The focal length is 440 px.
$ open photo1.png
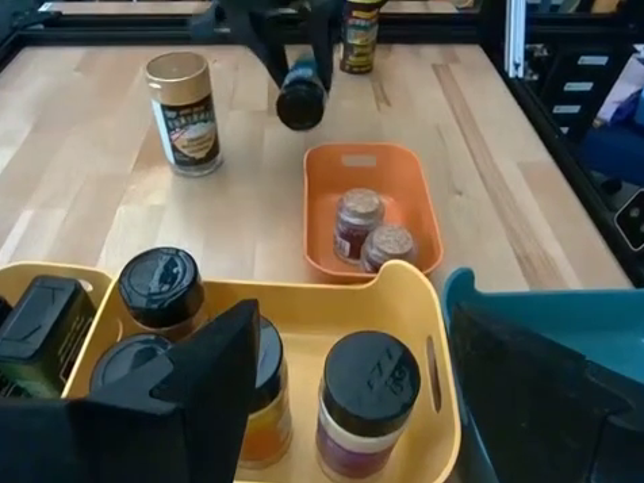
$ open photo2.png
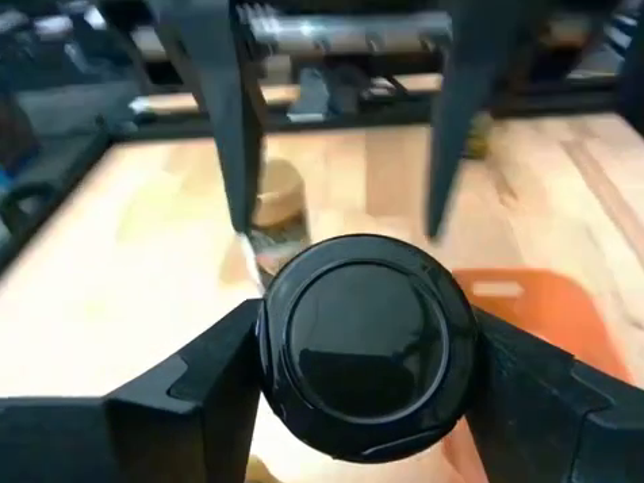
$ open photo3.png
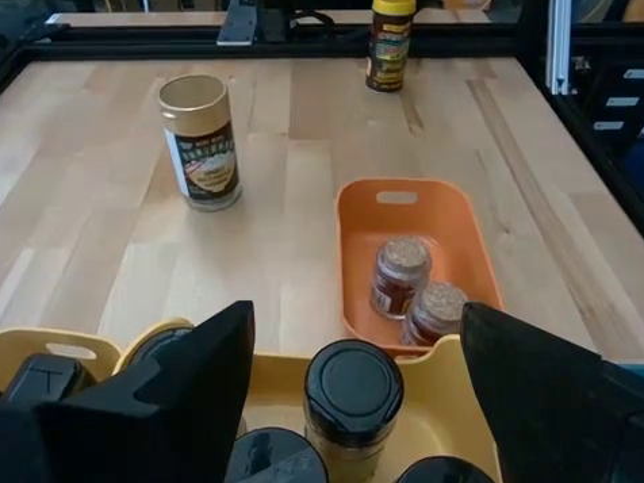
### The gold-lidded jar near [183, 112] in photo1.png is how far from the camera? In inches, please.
approximately 15.9 inches

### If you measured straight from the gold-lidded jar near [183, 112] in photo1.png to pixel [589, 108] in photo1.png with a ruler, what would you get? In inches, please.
approximately 28.0 inches

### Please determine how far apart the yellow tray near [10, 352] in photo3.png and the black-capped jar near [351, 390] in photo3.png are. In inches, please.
approximately 8.5 inches

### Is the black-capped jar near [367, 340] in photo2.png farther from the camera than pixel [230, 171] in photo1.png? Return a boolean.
false

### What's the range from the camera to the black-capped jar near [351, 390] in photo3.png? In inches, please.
approximately 7.2 inches

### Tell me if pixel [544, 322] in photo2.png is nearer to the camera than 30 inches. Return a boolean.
true

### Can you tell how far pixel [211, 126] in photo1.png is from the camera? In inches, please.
approximately 17.1 inches

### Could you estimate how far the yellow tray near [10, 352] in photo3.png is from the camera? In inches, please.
approximately 10.1 inches

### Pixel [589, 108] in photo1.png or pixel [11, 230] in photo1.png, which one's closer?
pixel [11, 230] in photo1.png

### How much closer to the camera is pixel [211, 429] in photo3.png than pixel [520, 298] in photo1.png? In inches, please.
9.4 inches

